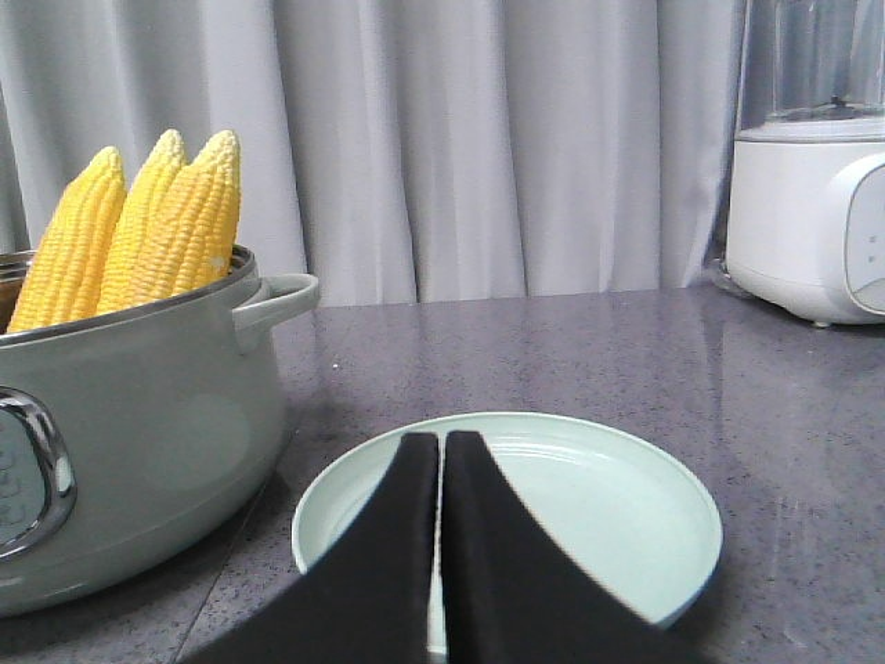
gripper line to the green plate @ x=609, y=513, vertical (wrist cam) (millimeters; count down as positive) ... 146
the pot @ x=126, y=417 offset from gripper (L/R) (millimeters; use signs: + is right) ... -133
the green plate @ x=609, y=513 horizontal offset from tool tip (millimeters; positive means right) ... 85
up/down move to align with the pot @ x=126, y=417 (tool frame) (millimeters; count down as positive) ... 76
